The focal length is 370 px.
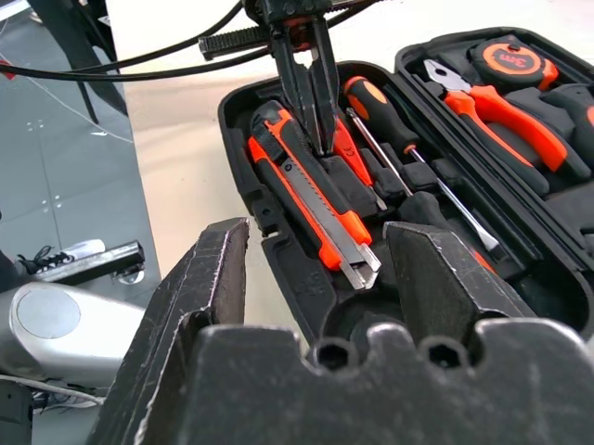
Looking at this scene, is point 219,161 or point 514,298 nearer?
point 514,298

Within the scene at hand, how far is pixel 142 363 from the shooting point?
6.8cm

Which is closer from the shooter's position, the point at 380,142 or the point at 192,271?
the point at 192,271

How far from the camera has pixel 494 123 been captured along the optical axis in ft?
0.866

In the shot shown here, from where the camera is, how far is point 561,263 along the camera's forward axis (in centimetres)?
18.8

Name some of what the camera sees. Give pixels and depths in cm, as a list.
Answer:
- black-orange utility knife (310,203): 21.8 cm

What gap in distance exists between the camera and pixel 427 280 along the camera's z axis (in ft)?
0.266

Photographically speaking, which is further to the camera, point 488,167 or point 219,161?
point 219,161

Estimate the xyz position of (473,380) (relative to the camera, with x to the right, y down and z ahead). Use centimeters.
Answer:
(2.8, 2.5, 5.7)

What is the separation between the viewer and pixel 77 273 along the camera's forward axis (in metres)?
0.935

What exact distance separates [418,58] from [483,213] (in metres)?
0.162

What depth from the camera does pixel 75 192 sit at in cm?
120.1

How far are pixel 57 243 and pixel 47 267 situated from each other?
127 millimetres

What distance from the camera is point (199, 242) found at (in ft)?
0.268

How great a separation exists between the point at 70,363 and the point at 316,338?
26.5cm

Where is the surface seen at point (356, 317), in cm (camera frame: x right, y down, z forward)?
(3.1, 4.9, 18.5)

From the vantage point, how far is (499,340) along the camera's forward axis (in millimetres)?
63

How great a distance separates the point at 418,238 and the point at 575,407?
4.3cm
